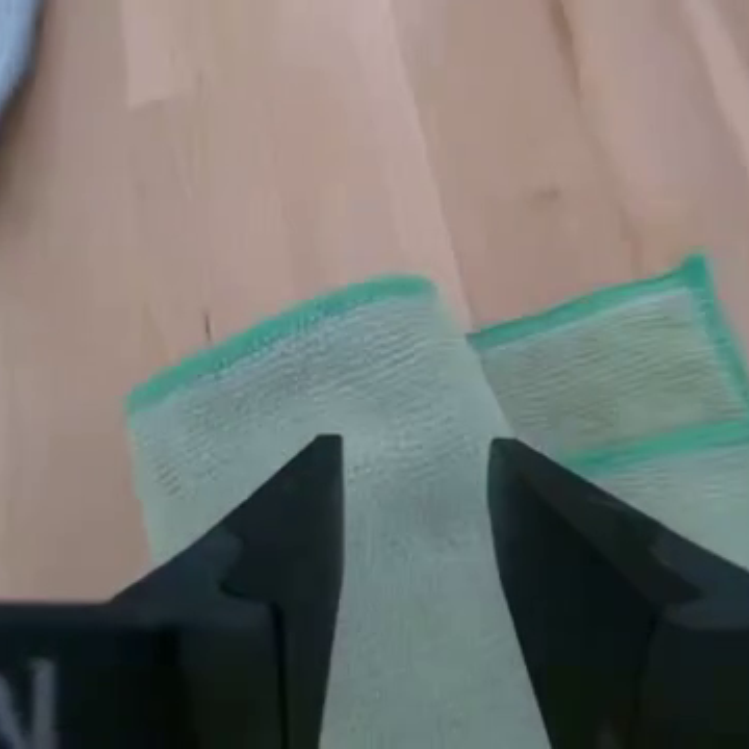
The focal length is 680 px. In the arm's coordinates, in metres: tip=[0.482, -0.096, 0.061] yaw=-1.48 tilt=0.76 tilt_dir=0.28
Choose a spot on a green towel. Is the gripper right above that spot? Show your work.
Green towel: at (608, 373)
Spot straight below the gripper: (433, 547)
Offset right in the picture ≈ 0.047 m
Offset up in the picture ≈ 0.043 m
Picture right, in the arm's axes = (cos(yaw), sin(yaw)) = (cos(-1.48), sin(-1.48)) = (0.091, -0.996)
Picture up, in the arm's axes = (-sin(yaw), cos(yaw)) = (0.996, 0.091)
Move = offset right × picture right + offset up × picture up = 0.047 × (0.091, -0.996) + 0.043 × (0.996, 0.091) = (0.047, -0.043) m
Target = tip + move = (0.482, -0.096) + (0.047, -0.043) = (0.529, -0.139) m
Length of the move = √(0.047² + (-0.043)²) = 0.064 m
Lined up (within 0.02 m)? 0.064 ≥ 0.02, so no
